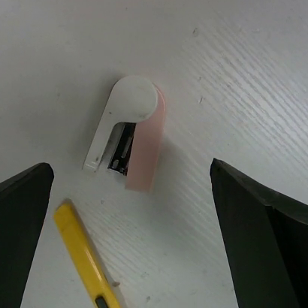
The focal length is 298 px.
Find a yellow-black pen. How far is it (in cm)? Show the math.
Position in the image: (83, 255)
Edge pixels: (74, 263), (95, 253)
Size in the image = √((95 − 74)² + (263 − 253)²) = 23 px
True size ≈ 1.5 cm
Depth = focal length × true size / size in the image = 298 × 1.5 / 23 = 19.4 cm
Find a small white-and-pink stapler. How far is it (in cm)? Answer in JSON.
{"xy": [127, 134], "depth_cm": 16.7}
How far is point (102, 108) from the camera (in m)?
0.186
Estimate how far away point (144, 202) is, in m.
0.193
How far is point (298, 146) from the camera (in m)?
0.187
